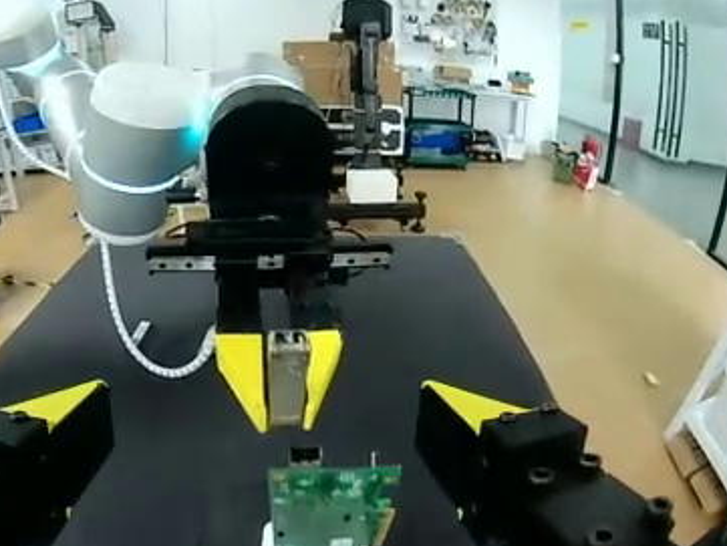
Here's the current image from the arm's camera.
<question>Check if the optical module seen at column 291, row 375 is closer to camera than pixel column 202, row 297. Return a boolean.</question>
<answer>true</answer>
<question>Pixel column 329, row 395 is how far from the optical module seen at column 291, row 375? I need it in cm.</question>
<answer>29.0 centimetres</answer>
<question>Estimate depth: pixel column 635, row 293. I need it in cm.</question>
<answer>205.5 centimetres</answer>
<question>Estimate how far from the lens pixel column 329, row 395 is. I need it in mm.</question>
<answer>428 millimetres</answer>
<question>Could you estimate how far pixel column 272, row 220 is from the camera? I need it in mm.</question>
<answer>231 millimetres</answer>
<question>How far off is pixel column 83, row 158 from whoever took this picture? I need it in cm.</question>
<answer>32.1 centimetres</answer>
